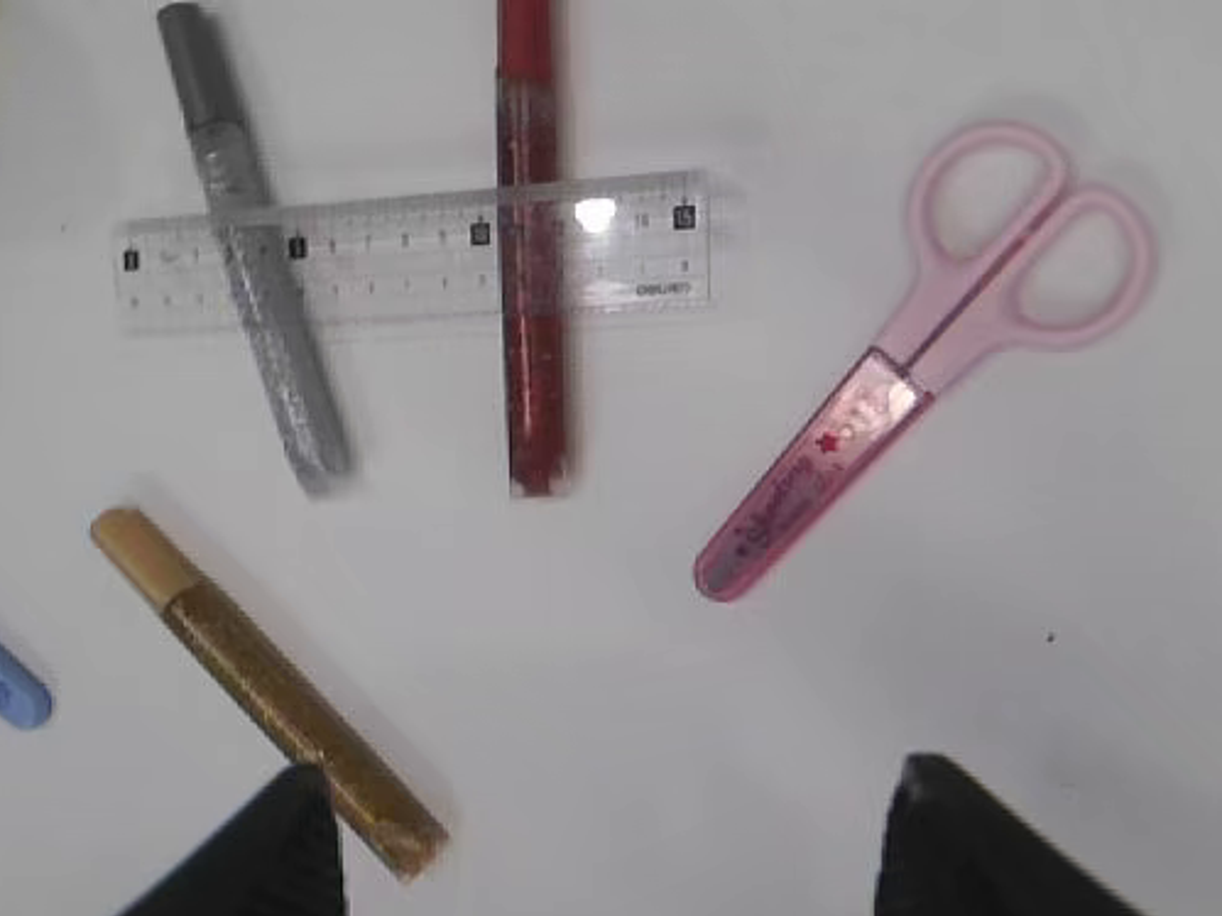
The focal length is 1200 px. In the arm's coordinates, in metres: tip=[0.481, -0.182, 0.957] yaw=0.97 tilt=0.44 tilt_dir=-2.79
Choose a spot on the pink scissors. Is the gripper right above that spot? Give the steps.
Pink scissors: at (961, 312)
Where the gripper would land: (853, 531)
Offset right in the image ≈ 0.021 m
Offset up in the image ≈ 0.049 m
Image right, in the arm's axes = (cos(yaw), sin(yaw)) = (cos(0.97), sin(0.97)) = (0.565, 0.825)
Image up, in the arm's axes = (-sin(yaw), cos(yaw)) = (-0.825, 0.565)
Move = offset right × image right + offset up × image up = 0.021 × (0.565, 0.825) + 0.049 × (-0.825, 0.565) = (-0.029, 0.045) m
Target = tip + move = (0.481, -0.182) + (-0.029, 0.045) = (0.452, -0.137) m
Distance to move = √((-0.029)² + 0.045²) = 0.054 m
Lined up (within 0.02 m)? 0.054 ≥ 0.02, so no
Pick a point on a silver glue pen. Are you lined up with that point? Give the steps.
Silver glue pen: at (270, 304)
Where the gripper would land: (853, 531)
Offset right in the image ≈ -0.147 m
Offset up in the image ≈ 0.052 m
Image right, in the arm's axes = (cos(yaw), sin(yaw)) = (cos(0.97), sin(0.97)) = (0.565, 0.825)
Image up, in the arm's axes = (-sin(yaw), cos(yaw)) = (-0.825, 0.565)
Move = offset right × image right + offset up × image up = -0.147 × (0.565, 0.825) + 0.052 × (-0.825, 0.565) = (-0.126, -0.092) m
Target = tip + move = (0.481, -0.182) + (-0.126, -0.092) = (0.355, -0.274) m
Distance to move = √((-0.126)² + (-0.092)²) = 0.156 m
Lined up (within 0.02 m)? 0.156 ≥ 0.02, so no
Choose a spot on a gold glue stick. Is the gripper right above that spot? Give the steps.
Gold glue stick: at (378, 807)
Where the gripper would land: (853, 531)
Offset right in the image ≈ -0.119 m
Offset up in the image ≈ -0.076 m
Image right, in the arm's axes = (cos(yaw), sin(yaw)) = (cos(0.97), sin(0.97)) = (0.565, 0.825)
Image up, in the arm's axes = (-sin(yaw), cos(yaw)) = (-0.825, 0.565)
Move = offset right × image right + offset up × image up = -0.119 × (0.565, 0.825) + (-0.076) × (-0.825, 0.565) = (-0.005, -0.141) m
Target = tip + move = (0.481, -0.182) + (-0.005, -0.141) = (0.476, -0.323) m
Distance to move = √((-0.005)² + (-0.141)²) = 0.141 m
Lined up (within 0.02 m)? 0.141 ≥ 0.02, so no
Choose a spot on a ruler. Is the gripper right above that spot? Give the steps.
Ruler: at (400, 258)
Where the gripper would land: (853, 531)
Offset right in the image ≈ -0.110 m
Offset up in the image ≈ 0.063 m
Image right, in the arm's axes = (cos(yaw), sin(yaw)) = (cos(0.97), sin(0.97)) = (0.565, 0.825)
Image up, in the arm's axes = (-sin(yaw), cos(yaw)) = (-0.825, 0.565)
Move = offset right × image right + offset up × image up = -0.110 × (0.565, 0.825) + 0.063 × (-0.825, 0.565) = (-0.114, -0.055) m
Target = tip + move = (0.481, -0.182) + (-0.114, -0.055) = (0.367, -0.237) m
Distance to move = √((-0.114)² + (-0.055)²) = 0.127 m
Lined up (within 0.02 m)? 0.127 ≥ 0.02, so no
